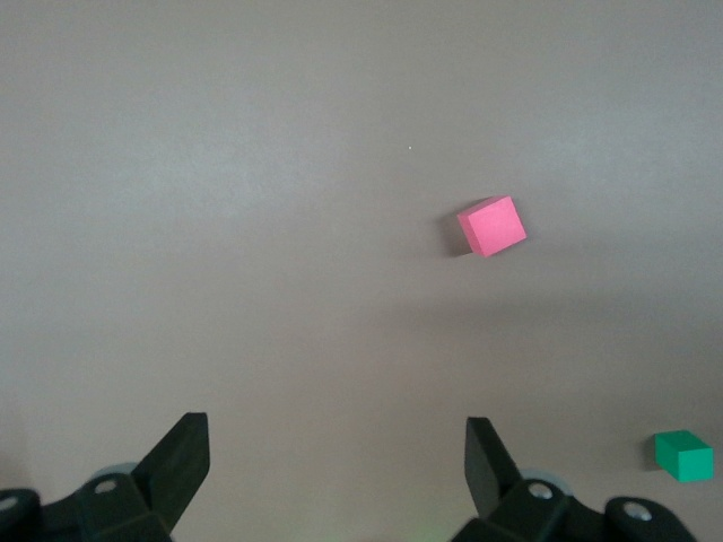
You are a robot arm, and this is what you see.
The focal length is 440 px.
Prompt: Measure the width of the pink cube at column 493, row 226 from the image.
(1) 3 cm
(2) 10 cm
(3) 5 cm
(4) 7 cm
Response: 4

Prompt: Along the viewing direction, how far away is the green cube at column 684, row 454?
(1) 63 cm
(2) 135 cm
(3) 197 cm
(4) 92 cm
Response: 1

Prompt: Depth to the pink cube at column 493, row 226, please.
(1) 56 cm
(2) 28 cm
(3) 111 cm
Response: 1

